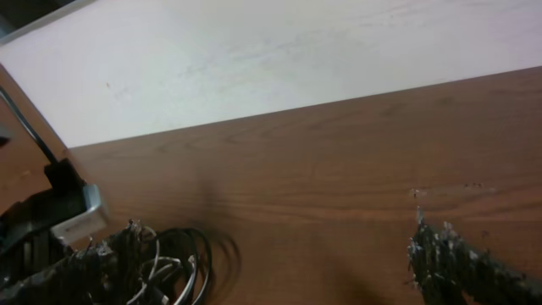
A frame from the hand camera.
the spot at (136, 118) camera distance	80.0 centimetres
the spot at (51, 32) z distance from camera	72.4 centimetres
the spot at (47, 167) ↔ the spot at (395, 111) distance	49.9 centimetres
the spot at (381, 207) distance from the spot at (486, 134)	19.2 centimetres
farther object (the spot at (486, 134) | the spot at (47, 167))	the spot at (486, 134)
farther target (the spot at (395, 111), the spot at (381, 207))	the spot at (395, 111)
depth reading for the spot at (36, 163)	89.1 centimetres
